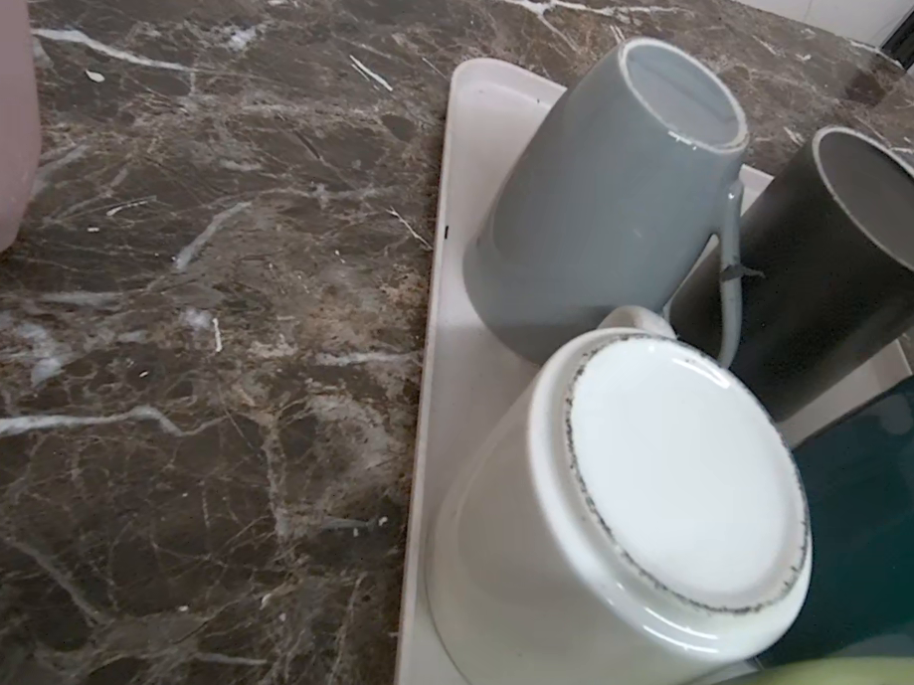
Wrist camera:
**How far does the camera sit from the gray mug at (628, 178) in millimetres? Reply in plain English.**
Seen from the camera, the gray mug at (628, 178) lies at a depth of 214mm.

